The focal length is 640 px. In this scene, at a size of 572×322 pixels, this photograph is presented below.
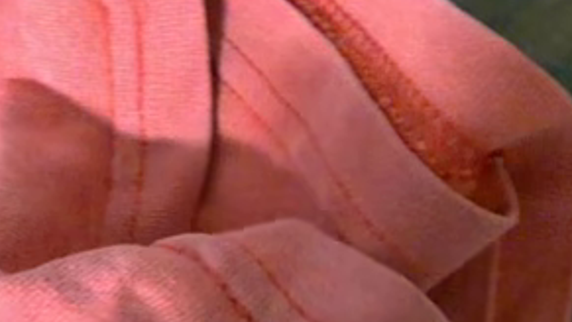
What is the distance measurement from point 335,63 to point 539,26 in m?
0.034

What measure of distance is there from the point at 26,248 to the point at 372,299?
0.054 m

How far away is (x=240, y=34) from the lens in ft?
0.380

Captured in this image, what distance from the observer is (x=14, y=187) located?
0.342ft

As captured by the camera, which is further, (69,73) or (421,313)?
(69,73)

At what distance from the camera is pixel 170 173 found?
0.373 ft

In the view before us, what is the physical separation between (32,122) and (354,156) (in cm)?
5.5

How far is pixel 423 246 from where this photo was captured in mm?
92

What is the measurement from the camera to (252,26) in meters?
0.115

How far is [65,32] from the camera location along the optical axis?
11.5 cm

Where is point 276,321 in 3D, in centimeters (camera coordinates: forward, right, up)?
(8.4, -0.1, -2.1)

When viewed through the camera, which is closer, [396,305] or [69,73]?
[396,305]

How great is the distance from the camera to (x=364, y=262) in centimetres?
8.9

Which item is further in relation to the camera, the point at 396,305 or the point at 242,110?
the point at 242,110

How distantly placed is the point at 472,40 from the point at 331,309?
45 mm

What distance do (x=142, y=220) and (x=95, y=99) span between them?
0.023 m

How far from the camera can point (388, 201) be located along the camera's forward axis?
0.309ft

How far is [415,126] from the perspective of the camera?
0.097 meters

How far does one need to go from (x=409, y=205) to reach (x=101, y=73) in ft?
0.194

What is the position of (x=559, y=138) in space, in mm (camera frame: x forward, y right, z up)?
(91, 40, 3)

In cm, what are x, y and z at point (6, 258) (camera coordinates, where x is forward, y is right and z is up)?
(9.8, -4.2, -1.5)
